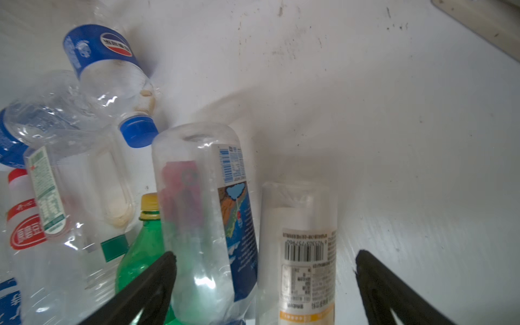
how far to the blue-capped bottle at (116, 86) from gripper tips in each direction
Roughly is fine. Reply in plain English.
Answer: From the current fingertip position, the blue-capped bottle at (116, 86) is reached by moving 149 millimeters left, 68 millimeters up and 128 millimeters forward.
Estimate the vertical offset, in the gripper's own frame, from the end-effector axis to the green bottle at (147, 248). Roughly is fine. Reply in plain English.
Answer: The up/down offset of the green bottle at (147, 248) from the tool axis, in the tool frame, is 51 millimeters down.
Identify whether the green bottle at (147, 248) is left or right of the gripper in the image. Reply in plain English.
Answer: To reach the green bottle at (147, 248), the hand has to go left.
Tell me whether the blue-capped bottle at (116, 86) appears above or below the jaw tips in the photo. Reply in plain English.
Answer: The blue-capped bottle at (116, 86) appears above the jaw tips in the photo.
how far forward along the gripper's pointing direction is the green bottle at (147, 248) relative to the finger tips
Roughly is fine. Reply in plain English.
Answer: Along the gripper's pointing direction, the green bottle at (147, 248) lies ahead of the fingertips by 48 millimeters.
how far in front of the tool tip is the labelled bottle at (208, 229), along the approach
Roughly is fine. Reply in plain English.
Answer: In the gripper's forward direction, the gap from the tips to the labelled bottle at (208, 229) measures 36 millimeters.
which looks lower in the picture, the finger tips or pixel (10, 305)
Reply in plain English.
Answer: In the picture, pixel (10, 305) appears lower than the finger tips.
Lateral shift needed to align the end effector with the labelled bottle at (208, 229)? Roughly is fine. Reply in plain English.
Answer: To line the gripper up with the labelled bottle at (208, 229), it needs to move 42 millimeters left.
